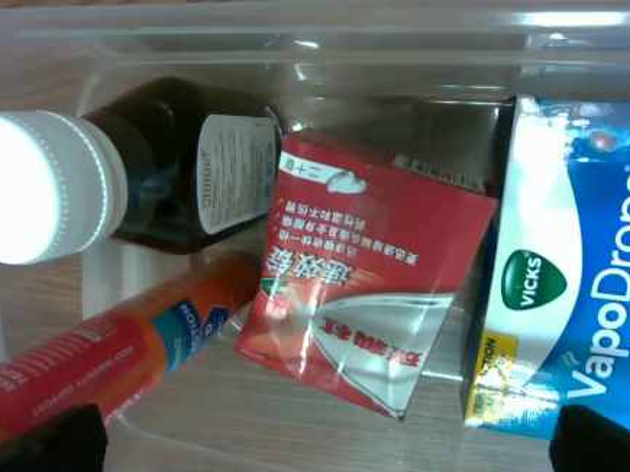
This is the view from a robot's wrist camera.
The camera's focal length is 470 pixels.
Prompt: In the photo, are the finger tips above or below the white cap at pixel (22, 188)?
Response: Below

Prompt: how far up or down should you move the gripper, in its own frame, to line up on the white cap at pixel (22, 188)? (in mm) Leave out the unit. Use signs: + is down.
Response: -47

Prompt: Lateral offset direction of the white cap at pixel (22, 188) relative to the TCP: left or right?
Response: left

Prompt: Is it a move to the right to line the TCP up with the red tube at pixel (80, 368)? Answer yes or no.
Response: No

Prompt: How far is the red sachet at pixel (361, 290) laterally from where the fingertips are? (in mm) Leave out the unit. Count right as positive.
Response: 13

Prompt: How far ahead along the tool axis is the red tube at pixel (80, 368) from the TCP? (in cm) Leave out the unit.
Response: 2.2

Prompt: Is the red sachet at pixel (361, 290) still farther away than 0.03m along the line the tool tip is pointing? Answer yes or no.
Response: Yes

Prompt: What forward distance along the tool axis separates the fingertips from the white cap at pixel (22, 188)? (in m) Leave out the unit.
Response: 0.012

